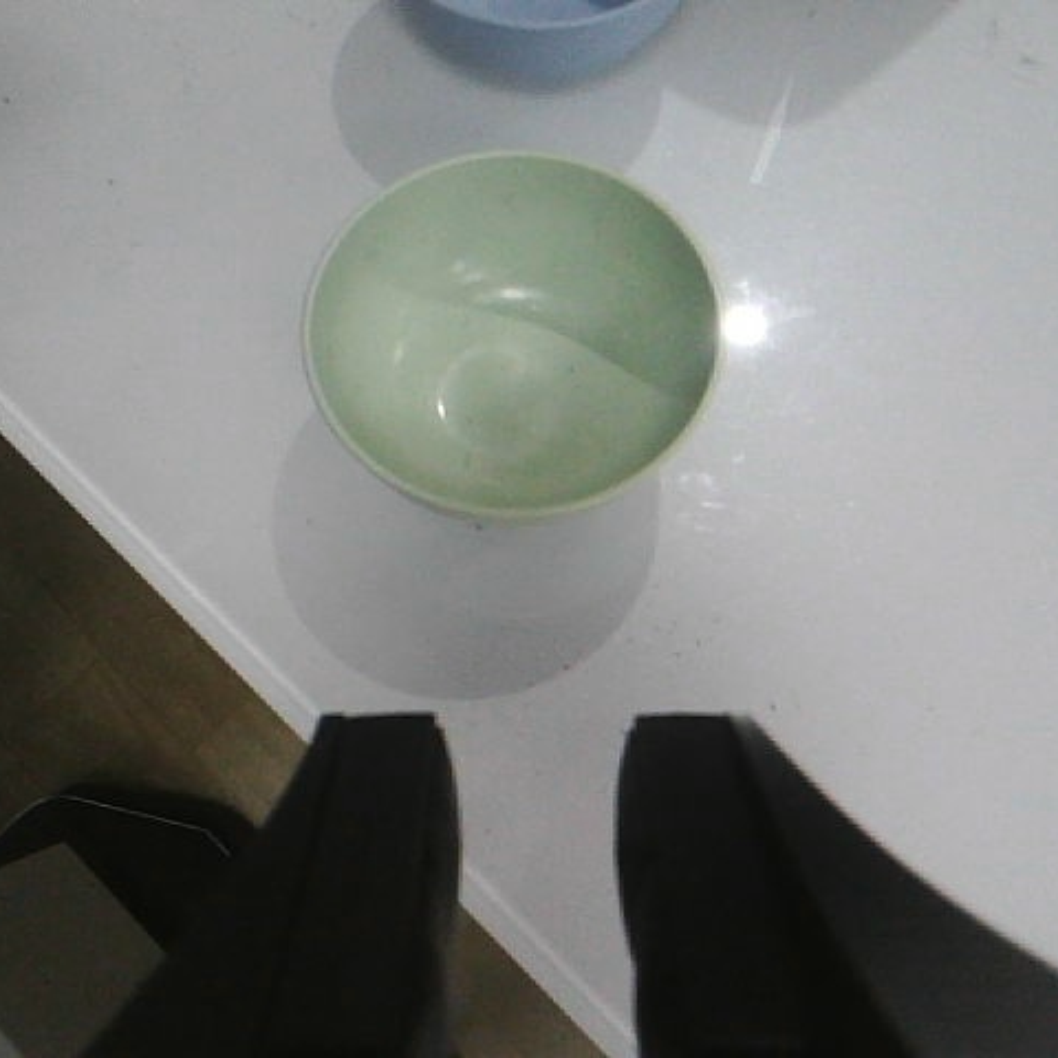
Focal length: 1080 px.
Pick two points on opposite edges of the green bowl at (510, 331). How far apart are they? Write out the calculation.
Actual size ≈ 13.1 cm
Opposite edges: (305, 337), (717, 337)
Size in pixels = 717 - 305 = 412 px
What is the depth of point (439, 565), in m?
0.379
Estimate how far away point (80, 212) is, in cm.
43.1
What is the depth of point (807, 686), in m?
0.363
